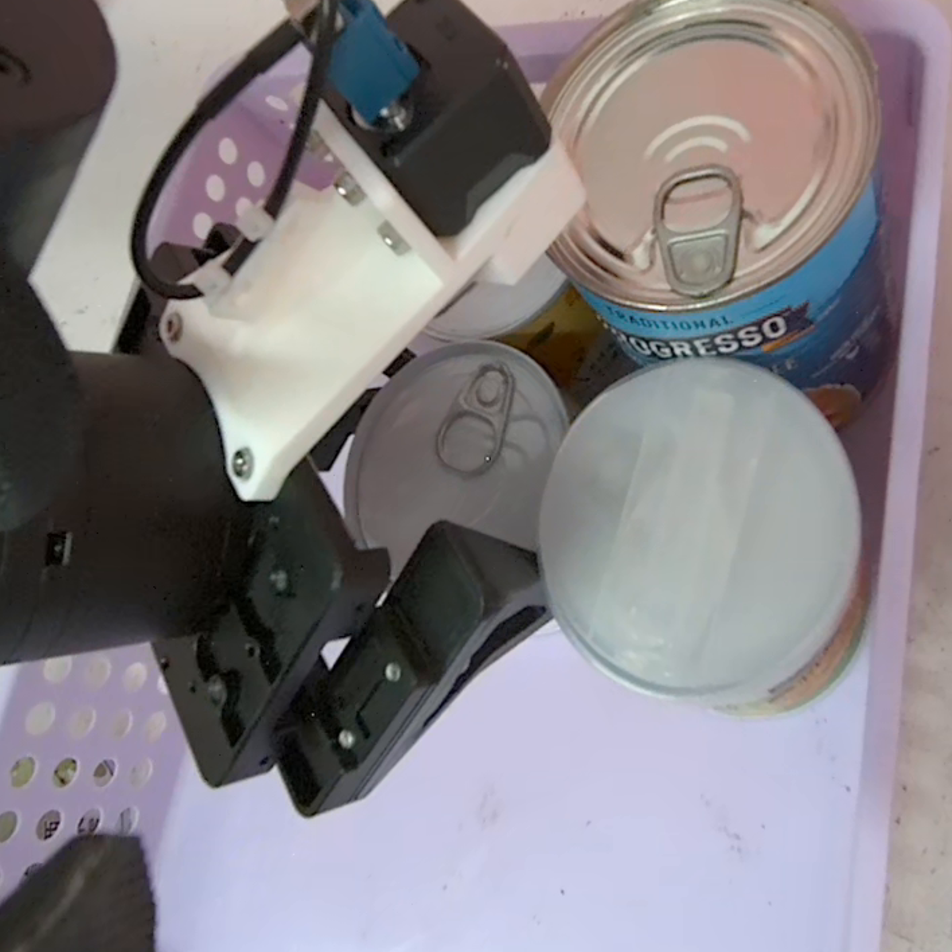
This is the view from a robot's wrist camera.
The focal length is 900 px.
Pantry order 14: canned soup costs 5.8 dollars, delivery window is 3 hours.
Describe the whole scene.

A black robotic gripper with a white bracket and a blue connector reaches into a light purple plastic basket. Several cans stand in the basket, including a blue-labelled Progresso can and one with a cloudy, pale lid. The lower part of the basket's floor is mostly empty.

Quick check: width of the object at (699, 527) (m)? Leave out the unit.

0.077

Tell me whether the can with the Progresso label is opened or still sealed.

It is still sealed, with its pull tab lying flat on the lid.

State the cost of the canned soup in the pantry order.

The canned soup costs 5.8 dollars.

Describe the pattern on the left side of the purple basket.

It has rows of small round holes.

